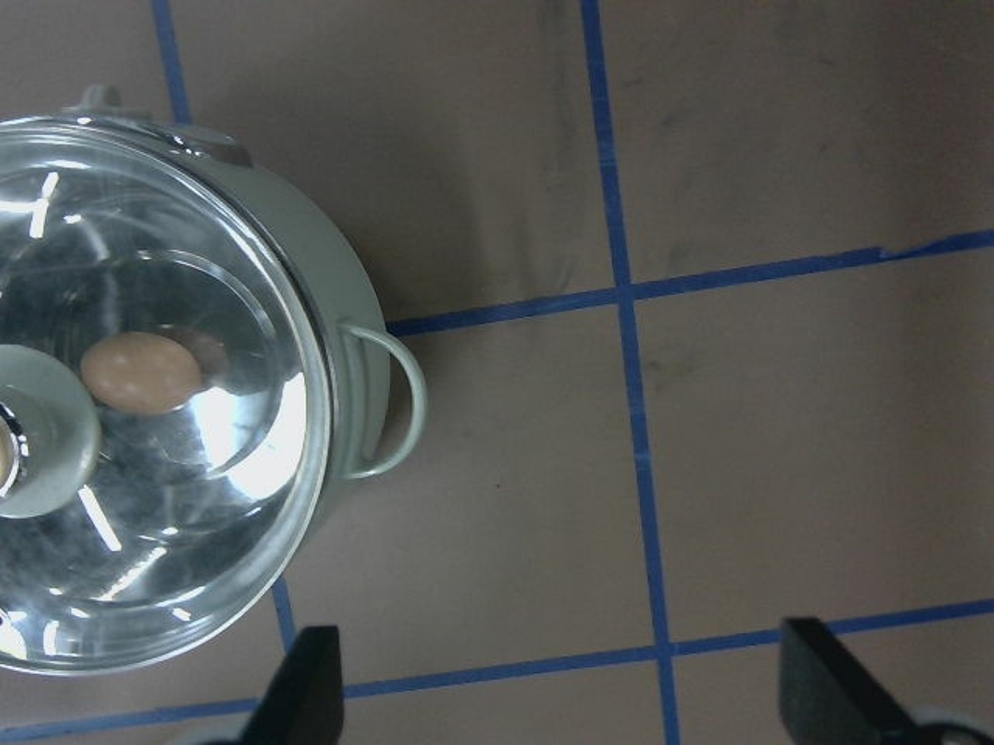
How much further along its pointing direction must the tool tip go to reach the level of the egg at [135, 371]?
about 8.5 inches
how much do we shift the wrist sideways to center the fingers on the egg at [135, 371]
left by 7.9 inches
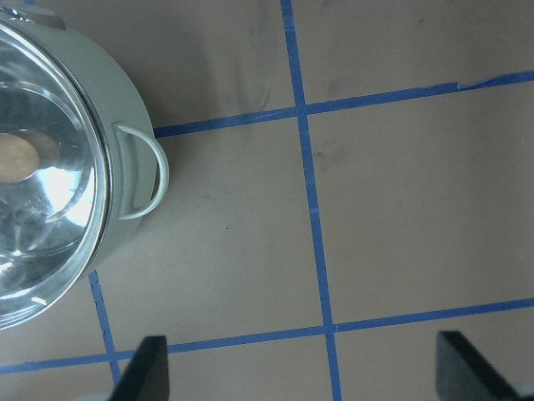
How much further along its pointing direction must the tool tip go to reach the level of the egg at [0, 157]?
about 8.6 inches
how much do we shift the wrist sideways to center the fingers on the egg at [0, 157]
left by 9.3 inches
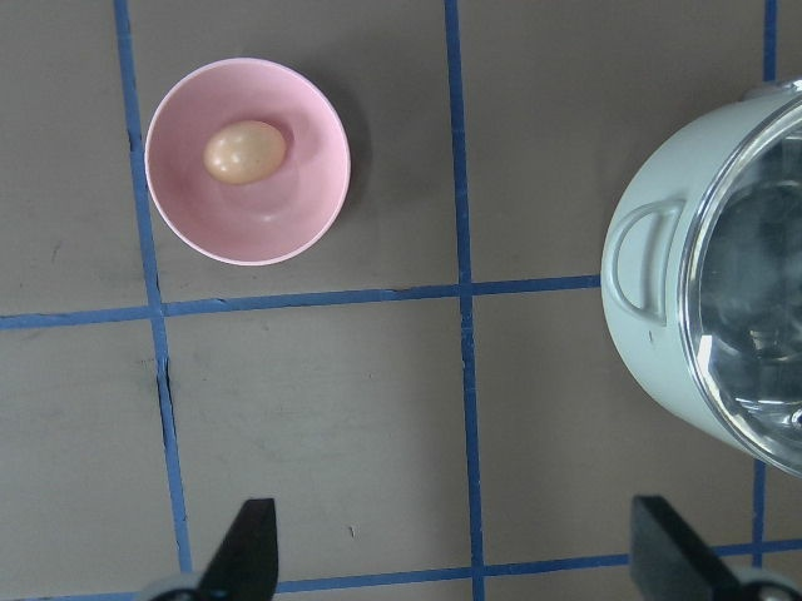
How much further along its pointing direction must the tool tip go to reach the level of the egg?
about 10.3 inches
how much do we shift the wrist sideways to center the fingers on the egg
left by 4.9 inches
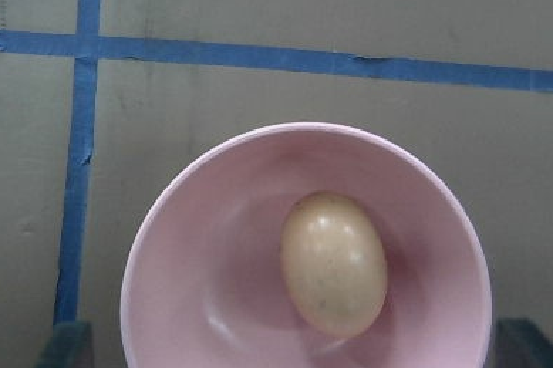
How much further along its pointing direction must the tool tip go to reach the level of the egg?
about 3.9 inches
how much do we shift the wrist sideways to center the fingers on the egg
right by 0.9 inches
